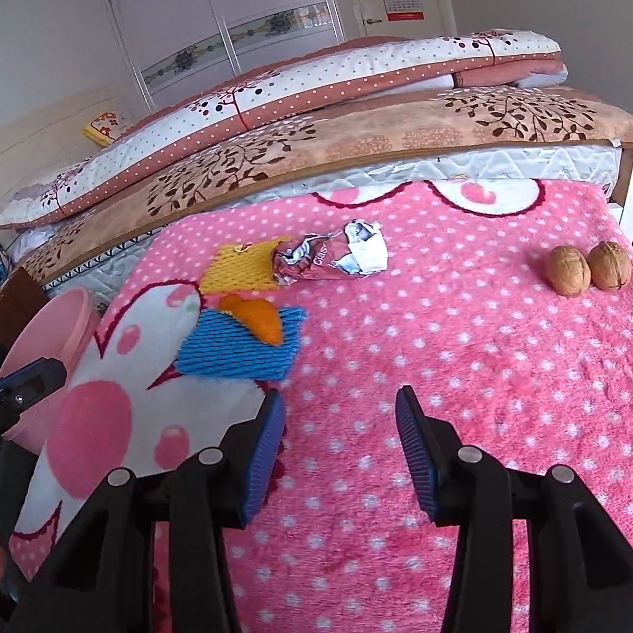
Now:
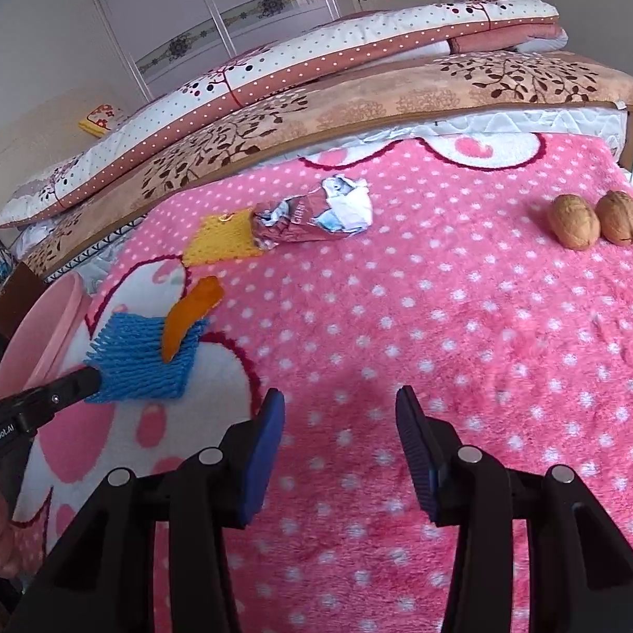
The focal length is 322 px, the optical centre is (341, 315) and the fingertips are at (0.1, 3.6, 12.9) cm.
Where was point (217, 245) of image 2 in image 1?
[235, 276]
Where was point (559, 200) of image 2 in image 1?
[556, 251]
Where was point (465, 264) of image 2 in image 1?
[470, 308]
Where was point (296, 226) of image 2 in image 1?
[318, 266]
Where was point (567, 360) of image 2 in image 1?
[557, 396]
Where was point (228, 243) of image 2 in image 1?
[246, 276]
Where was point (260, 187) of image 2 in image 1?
[273, 219]
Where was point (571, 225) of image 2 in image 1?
[566, 275]
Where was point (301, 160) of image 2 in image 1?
[313, 195]
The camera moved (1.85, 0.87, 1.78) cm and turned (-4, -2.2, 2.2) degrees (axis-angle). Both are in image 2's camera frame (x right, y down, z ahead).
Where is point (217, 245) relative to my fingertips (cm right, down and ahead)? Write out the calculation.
Same point in image 1: (235, 276)
Lens distortion: too large to triangulate
Depth ≈ 23.8 cm
Right of the camera ≈ -9.9 cm
Down from the camera ≈ -5.6 cm
From the fingertips = (right, down, depth) − fingertips = (-9.9, -5.6, 23.8) − (0.1, 3.6, 12.9) = (-10.0, -9.2, 10.9) cm
Between the fingers? no
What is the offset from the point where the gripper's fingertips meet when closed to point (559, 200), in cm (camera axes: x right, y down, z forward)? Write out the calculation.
Same point in image 1: (556, 251)
Lens distortion: too large to triangulate
Depth ≈ 15.1 cm
Right of the camera ≈ 13.1 cm
Down from the camera ≈ -6.9 cm
From the fingertips = (right, down, depth) − fingertips = (13.1, -6.9, 15.1) − (0.1, 3.6, 12.9) = (13.0, -10.5, 2.2) cm
Between the fingers? no
